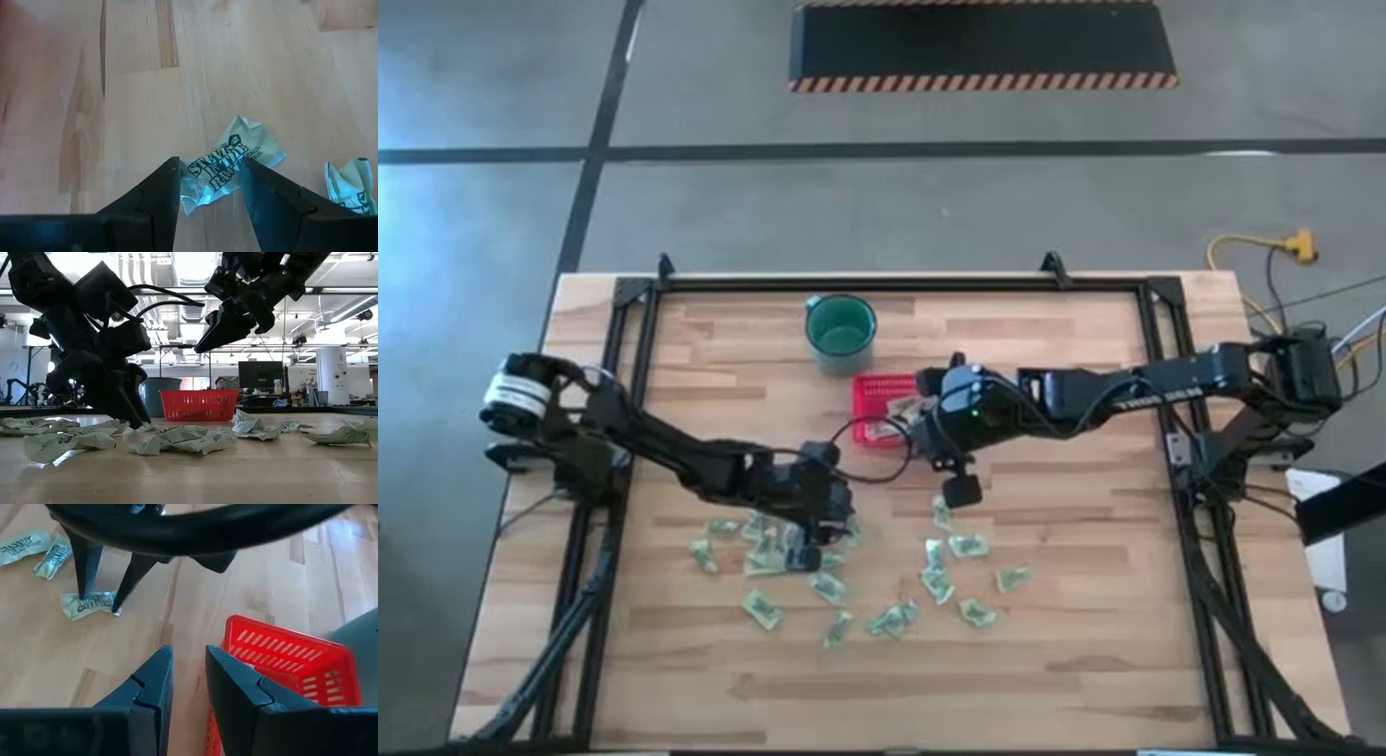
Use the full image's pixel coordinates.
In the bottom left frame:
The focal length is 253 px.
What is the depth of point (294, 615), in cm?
28.9
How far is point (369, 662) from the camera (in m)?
0.220
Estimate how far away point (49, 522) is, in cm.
27.6
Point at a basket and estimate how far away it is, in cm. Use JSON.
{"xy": [288, 659], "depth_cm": 23.0}
